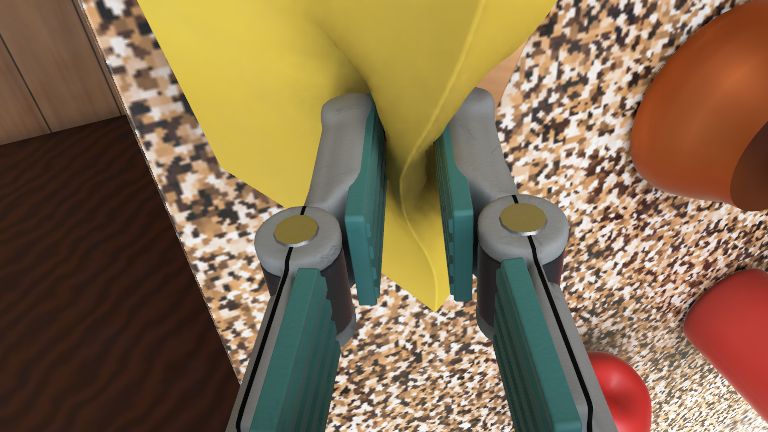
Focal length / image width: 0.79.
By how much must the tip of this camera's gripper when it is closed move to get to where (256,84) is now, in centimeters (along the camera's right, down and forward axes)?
(-3.8, -2.3, 2.0)

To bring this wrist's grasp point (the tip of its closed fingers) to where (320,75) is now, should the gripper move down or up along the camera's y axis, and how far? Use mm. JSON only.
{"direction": "up", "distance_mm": 22}

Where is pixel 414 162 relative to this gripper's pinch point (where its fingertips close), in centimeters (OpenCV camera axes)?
(0.0, -0.1, -1.4)

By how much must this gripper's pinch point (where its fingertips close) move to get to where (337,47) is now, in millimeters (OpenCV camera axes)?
(-15, -23, -15)

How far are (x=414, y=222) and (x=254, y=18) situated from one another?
0.192 ft

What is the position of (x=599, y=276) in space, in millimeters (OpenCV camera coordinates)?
(152, 43, 428)

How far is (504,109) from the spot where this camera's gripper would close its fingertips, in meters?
0.182

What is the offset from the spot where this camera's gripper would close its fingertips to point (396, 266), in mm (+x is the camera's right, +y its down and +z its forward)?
(-2, 27, 62)

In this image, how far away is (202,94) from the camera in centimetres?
18.1

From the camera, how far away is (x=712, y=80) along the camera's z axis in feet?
1.003

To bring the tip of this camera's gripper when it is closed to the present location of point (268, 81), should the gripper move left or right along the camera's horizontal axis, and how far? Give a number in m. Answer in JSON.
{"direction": "left", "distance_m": 0.034}

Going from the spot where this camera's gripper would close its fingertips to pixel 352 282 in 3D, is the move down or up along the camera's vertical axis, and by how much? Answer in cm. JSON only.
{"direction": "down", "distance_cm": 2.4}

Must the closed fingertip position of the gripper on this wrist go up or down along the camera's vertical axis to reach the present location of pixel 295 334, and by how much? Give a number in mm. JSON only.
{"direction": "down", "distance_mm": 27}

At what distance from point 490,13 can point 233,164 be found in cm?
15.3

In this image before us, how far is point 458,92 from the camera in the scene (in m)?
0.103

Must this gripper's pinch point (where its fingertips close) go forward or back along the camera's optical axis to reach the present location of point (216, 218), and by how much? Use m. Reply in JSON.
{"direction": "forward", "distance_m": 0.148}

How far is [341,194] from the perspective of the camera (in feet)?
0.369

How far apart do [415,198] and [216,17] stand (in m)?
0.061

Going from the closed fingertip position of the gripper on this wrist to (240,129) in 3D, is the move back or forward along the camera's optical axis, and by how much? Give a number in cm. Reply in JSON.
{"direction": "forward", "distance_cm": 5.1}

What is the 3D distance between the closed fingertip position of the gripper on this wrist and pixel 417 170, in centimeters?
0.6
